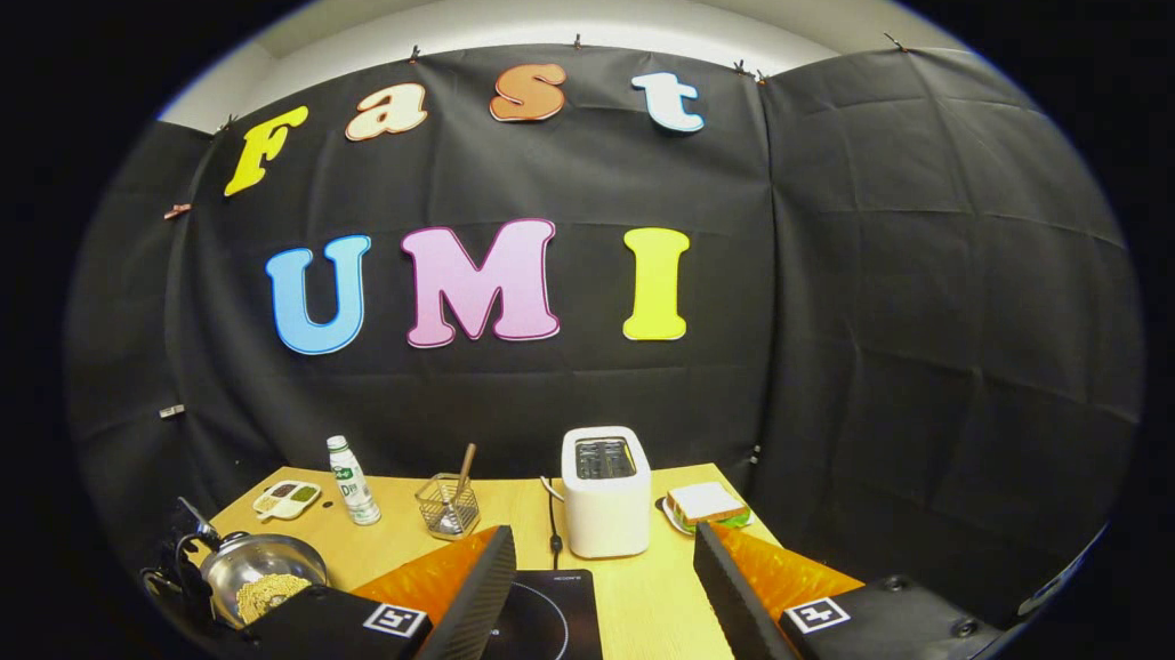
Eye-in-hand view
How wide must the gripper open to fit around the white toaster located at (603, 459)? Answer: I'd estimate 5in.
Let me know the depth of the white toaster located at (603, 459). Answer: 22in.
